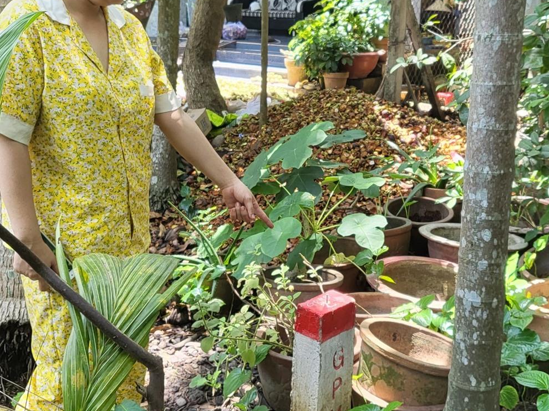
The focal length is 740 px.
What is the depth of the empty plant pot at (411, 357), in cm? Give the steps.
Endpoints: (360, 363), (451, 363)
Physical size ~ 26.6 cm
Size in the image = 451 - 360 = 91 px
Distance = focal length * physical size / size in the image = 740 * 26.6 / 91 = 216.3 cm
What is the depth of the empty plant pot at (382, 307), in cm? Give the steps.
Endpoints: (356, 313), (409, 300)
Physical size ~ 20.3 cm
Size in the image = sqrt((409 - 356)**2 + (313 - 300)**2) = 55 px
Distance = focal length * physical size / size in the image = 740 * 20.3 / 55 = 273.1 cm
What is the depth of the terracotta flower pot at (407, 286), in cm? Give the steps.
Endpoints: (381, 261), (455, 285)
Physical size ~ 31.8 cm
Size in the image = sqrt((455 - 381)**2 + (285 - 261)**2) = 78 px
Distance = focal length * physical size / size in the image = 740 * 31.8 / 78 = 301.7 cm
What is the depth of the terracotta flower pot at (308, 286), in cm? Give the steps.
Endpoints: (265, 279), (343, 275)
Physical size ~ 29.9 cm
Size in the image = sqrt((343 - 265)**2 + (279 - 275)**2) = 78 px
Distance = focal length * physical size / size in the image = 740 * 29.9 / 78 = 283.7 cm
